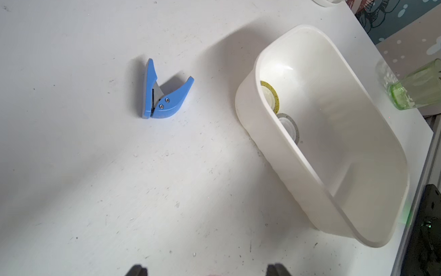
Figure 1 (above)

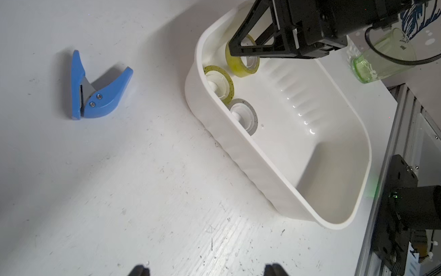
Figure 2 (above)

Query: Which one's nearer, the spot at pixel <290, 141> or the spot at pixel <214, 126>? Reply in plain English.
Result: In the depth comparison of the spot at pixel <290, 141> and the spot at pixel <214, 126>, the closer one is the spot at pixel <214, 126>.
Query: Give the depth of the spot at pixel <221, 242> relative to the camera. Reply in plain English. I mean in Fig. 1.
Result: The spot at pixel <221, 242> has a depth from the camera of 24.0 cm.
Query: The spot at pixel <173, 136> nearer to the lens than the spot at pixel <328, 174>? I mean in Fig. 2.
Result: Yes
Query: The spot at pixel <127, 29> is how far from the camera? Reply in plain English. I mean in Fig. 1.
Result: The spot at pixel <127, 29> sits 25.5 cm from the camera.
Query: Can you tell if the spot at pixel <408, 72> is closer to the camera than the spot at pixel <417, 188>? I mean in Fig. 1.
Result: No
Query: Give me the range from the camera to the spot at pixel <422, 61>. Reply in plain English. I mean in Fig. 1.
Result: The spot at pixel <422, 61> sits 55.2 cm from the camera.
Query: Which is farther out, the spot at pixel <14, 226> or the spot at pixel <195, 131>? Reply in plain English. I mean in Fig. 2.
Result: In terms of distance to the camera, between the spot at pixel <14, 226> and the spot at pixel <195, 131> the larger belongs to the spot at pixel <195, 131>.
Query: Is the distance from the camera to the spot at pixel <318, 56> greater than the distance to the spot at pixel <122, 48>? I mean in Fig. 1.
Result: Yes
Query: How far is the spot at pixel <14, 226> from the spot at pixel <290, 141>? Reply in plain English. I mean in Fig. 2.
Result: A straight line from the spot at pixel <14, 226> to the spot at pixel <290, 141> would be 31.5 cm long.
